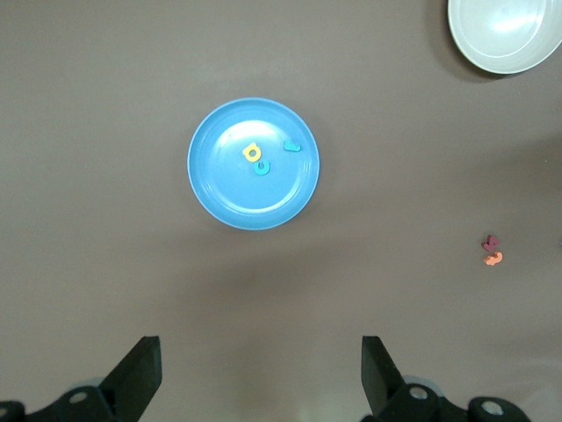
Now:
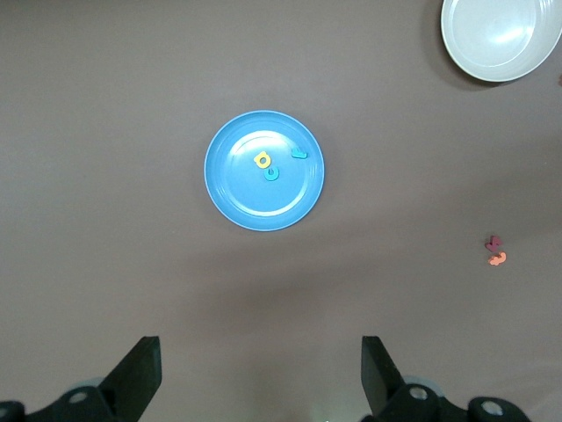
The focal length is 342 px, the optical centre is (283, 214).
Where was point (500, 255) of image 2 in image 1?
[496, 255]
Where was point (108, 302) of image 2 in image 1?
[80, 307]
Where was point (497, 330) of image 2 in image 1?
[490, 330]
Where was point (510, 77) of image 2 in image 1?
[516, 70]
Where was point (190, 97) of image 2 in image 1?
[171, 80]
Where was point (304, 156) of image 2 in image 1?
[297, 148]
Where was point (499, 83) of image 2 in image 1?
[504, 76]
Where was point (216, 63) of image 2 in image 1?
[201, 43]
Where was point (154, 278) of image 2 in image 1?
[132, 280]
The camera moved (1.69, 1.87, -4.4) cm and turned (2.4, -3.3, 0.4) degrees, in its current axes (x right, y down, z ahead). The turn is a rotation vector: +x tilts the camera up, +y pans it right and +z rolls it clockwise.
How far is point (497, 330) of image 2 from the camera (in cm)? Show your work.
In image 1: (490, 330)
Lens distortion: small
With the camera's turn undone = (490, 330) rotated by (-2.4, 3.3, -0.4) degrees = (522, 349)
Parallax in x = 522 − 497 = 25 px
Pixels from centre = 522 − 283 = 239 px
Depth = (focal length × move right − pixels from centre × move ahead) ÷ parallax = (342 × 1.69 − 239 × (-4.4)) ÷ 25 = (577.98 − (-1051.6)) ÷ 25 = 1629.58 ÷ 25 = 65.2 cm
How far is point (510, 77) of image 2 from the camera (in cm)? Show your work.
In image 1: (516, 70)
Lens distortion: small
With the camera's turn undone = (516, 70) rotated by (-2.4, 3.3, -0.4) degrees = (541, 79)
Parallax in x = 541 − 510 = 31 px
Pixels from centre = 541 − 283 = 258 px
Depth = (focal length × move right − pixels from centre × move ahead) ÷ parallax = (342 × 1.69 − 258 × (-4.4)) ÷ 31 = (577.98 − (-1135.2)) ÷ 31 = 1713.18 ÷ 31 = 55.3 cm
